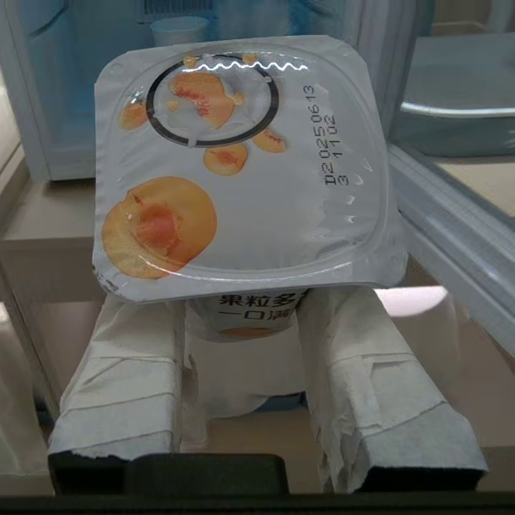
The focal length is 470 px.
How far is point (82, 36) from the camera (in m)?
0.64
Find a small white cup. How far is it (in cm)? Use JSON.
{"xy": [184, 29], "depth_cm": 55.5}
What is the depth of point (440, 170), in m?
0.40
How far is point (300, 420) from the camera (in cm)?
84.3
